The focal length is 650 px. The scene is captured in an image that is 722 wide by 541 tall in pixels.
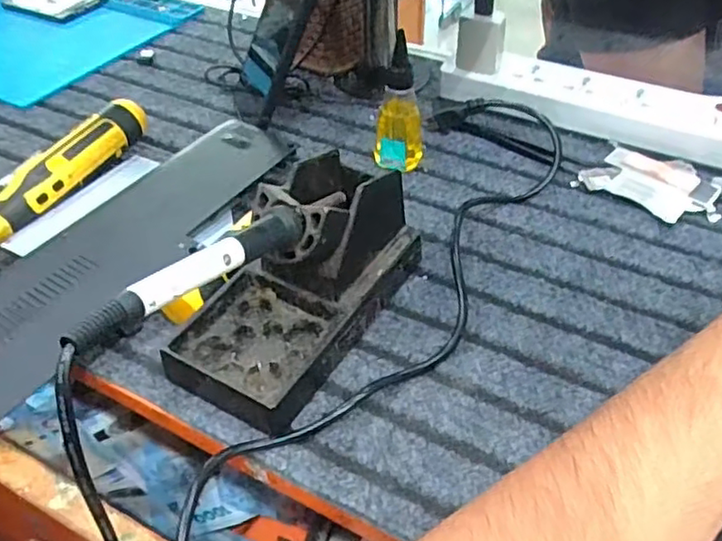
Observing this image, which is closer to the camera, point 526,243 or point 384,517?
point 384,517

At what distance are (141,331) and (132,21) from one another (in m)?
0.458

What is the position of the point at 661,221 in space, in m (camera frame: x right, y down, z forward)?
(0.213, -0.035, 0.455)

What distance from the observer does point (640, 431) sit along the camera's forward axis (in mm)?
221

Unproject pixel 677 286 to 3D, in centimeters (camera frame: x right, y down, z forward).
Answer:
(20.4, 1.0, 41.3)

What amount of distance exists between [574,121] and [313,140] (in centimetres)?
21.8

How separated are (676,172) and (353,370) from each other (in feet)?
0.986

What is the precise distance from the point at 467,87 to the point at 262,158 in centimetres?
19.5

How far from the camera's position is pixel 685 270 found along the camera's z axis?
423mm

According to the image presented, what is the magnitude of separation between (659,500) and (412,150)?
13.57 inches

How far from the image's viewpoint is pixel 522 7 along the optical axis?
1518 mm

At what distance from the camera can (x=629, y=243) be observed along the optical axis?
1.457ft

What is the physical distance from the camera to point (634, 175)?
48.8 centimetres

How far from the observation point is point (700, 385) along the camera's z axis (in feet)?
0.730

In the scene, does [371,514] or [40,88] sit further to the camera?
[40,88]

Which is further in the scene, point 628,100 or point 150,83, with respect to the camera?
point 150,83

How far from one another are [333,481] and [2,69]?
557 mm

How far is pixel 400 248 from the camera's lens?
1.341 feet

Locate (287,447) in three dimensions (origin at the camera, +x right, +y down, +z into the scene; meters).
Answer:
(-0.038, 0.091, 0.335)

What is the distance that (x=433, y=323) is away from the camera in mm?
394

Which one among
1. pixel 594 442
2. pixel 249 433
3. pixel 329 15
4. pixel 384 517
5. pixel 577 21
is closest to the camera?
pixel 594 442

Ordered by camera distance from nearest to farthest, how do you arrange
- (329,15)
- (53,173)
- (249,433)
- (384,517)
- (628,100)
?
(384,517) < (249,433) < (53,173) < (628,100) < (329,15)

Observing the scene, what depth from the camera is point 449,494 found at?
1.032 ft
